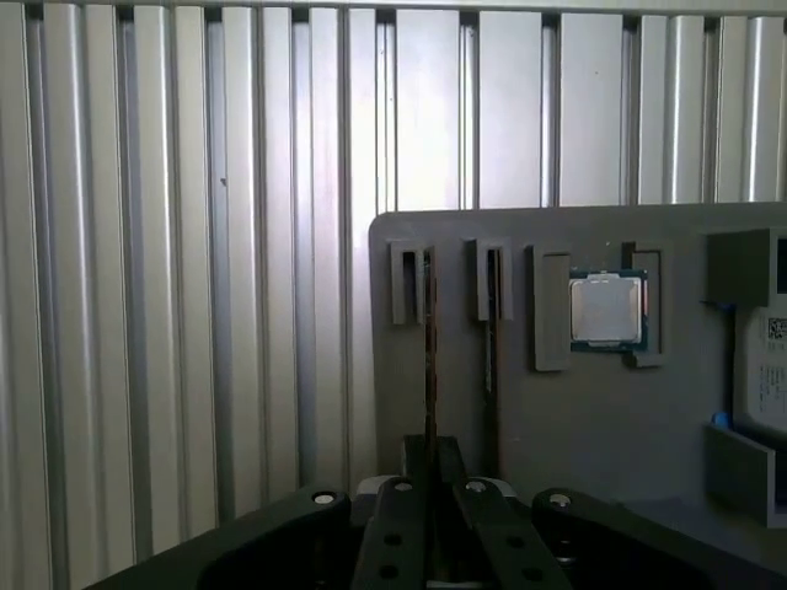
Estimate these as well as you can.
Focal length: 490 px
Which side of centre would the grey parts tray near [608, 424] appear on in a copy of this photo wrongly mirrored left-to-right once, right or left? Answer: left
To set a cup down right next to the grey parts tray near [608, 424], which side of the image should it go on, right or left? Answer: right
